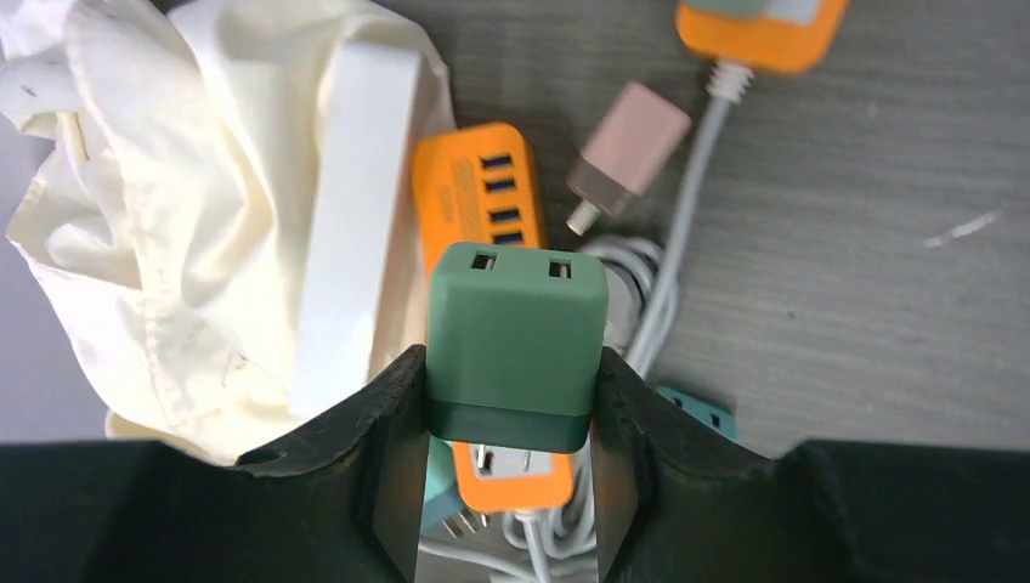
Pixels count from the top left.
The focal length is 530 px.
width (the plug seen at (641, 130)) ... 1.1 in
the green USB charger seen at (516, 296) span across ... 1.5 in
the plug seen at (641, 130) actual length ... 2.4 in
